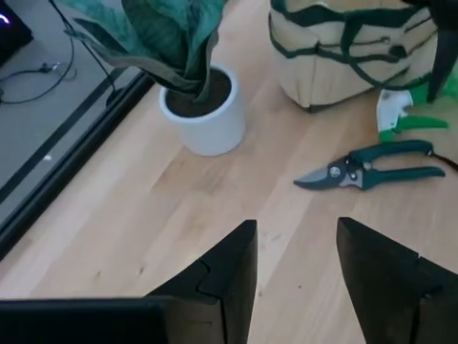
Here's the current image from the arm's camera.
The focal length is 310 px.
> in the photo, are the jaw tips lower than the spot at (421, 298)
No.
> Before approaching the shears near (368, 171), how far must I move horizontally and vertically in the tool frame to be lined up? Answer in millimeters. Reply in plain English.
To line the gripper up with the shears near (368, 171) in its own frame, it should move 107 millimeters right and 62 millimeters down.
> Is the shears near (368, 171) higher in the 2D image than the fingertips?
Yes.
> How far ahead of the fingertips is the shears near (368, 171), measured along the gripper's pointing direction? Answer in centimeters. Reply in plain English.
Counting only the direction the gripper points, the shears near (368, 171) is ahead of the jaw tips by 23.8 centimeters.
